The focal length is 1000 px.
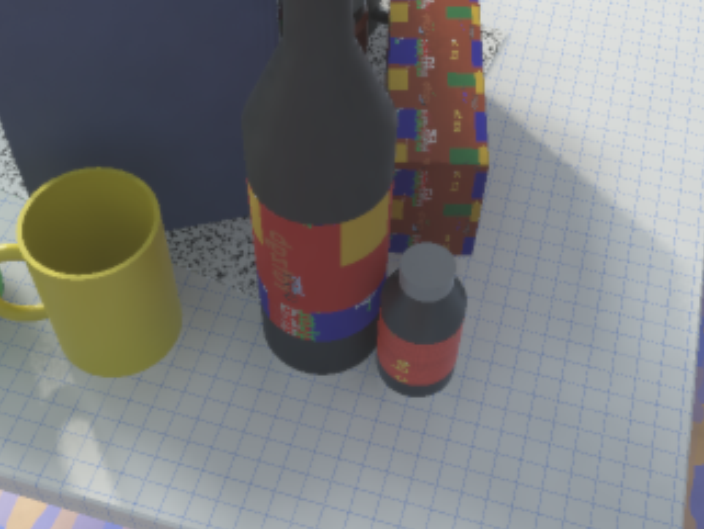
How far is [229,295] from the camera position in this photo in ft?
2.118

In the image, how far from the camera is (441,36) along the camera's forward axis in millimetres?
652

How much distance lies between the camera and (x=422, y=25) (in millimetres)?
657

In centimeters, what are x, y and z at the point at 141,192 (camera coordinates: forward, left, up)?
(56.6, 12.0, 4.1)

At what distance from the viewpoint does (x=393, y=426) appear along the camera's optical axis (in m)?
0.594

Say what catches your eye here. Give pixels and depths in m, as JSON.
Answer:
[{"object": "mug", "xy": [91, 238], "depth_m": 0.613}, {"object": "box", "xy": [437, 113], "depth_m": 0.611}]

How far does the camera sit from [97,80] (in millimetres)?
551

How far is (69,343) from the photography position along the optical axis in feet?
1.931

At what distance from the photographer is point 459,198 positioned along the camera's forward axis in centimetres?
61.5

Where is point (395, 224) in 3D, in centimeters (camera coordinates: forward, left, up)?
(63.9, -2.8, 2.5)

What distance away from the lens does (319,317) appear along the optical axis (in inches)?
21.95
